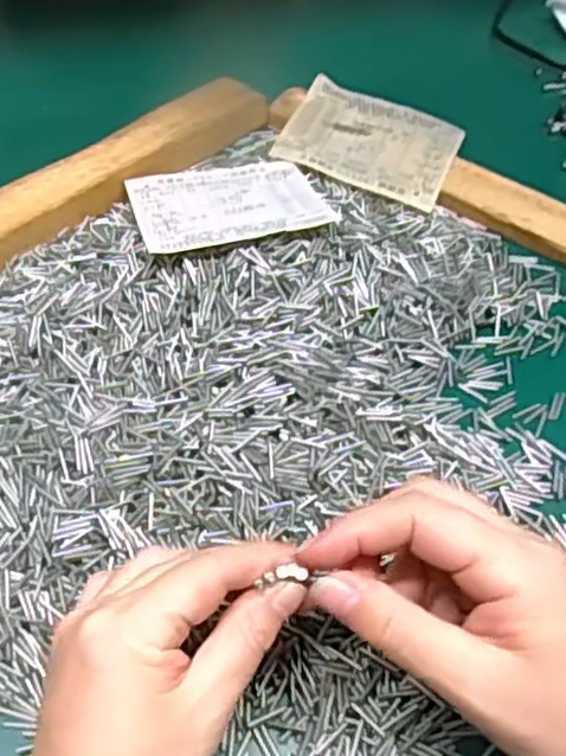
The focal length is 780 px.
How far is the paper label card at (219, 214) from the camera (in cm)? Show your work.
Edges: (135, 220), (321, 194)
Physical size ~ 11.2 cm
Size in the image = sqrt((321 - 135)**2 + (220 - 194)**2) = 188 px
Distance = focal length * physical size / size in the image = 780 * 11.2 / 188 = 46.5 cm
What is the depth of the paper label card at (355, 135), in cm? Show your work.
Edges: (291, 114), (446, 174)
Physical size ~ 11.0 cm
Size in the image = sqrt((446 - 291)**2 + (174 - 114)**2) = 166 px
Distance = focal length * physical size / size in the image = 780 * 11.0 / 166 = 51.7 cm
